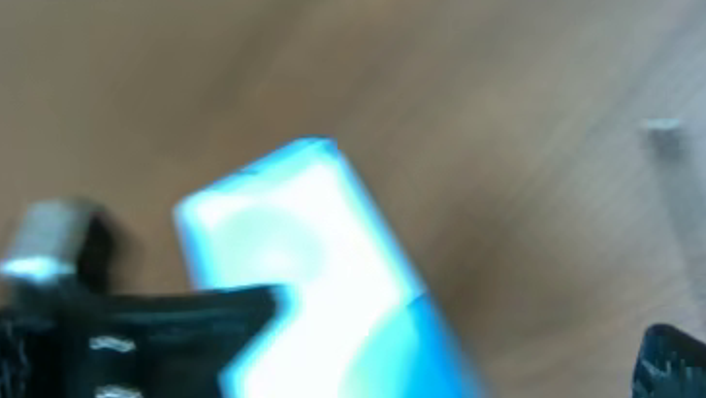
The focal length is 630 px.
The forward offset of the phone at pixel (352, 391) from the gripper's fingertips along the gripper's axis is 87mm.
